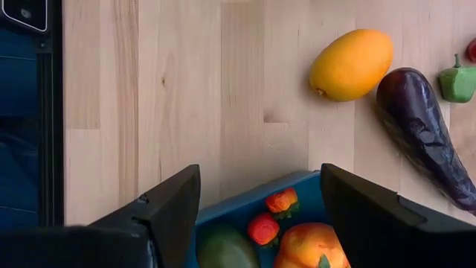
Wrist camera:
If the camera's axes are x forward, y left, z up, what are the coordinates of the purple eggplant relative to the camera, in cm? (20.7, -15.0, 2.0)
